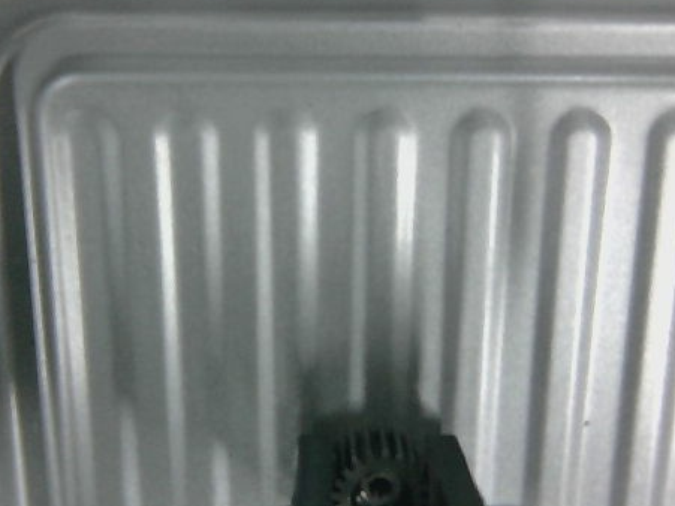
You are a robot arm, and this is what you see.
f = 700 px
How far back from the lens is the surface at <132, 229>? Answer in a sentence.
The surface at <132, 229> lies at roughly 15 cm from the camera.
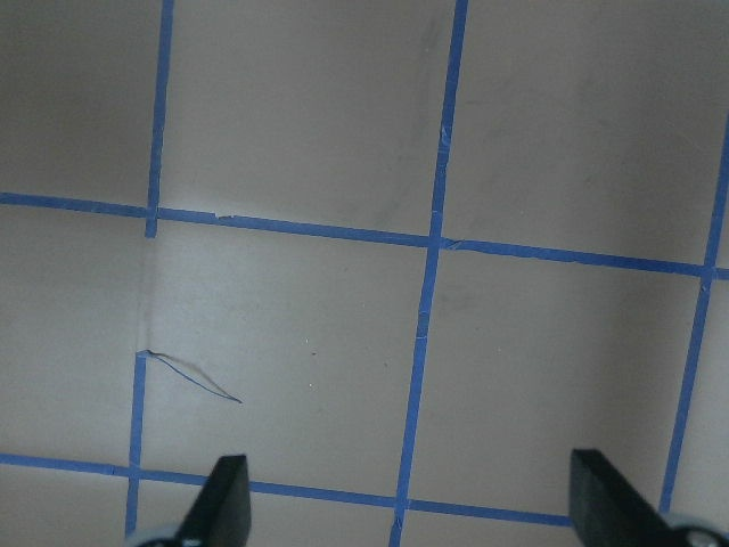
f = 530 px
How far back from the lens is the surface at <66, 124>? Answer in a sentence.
The surface at <66, 124> lies at roughly 45 cm from the camera.
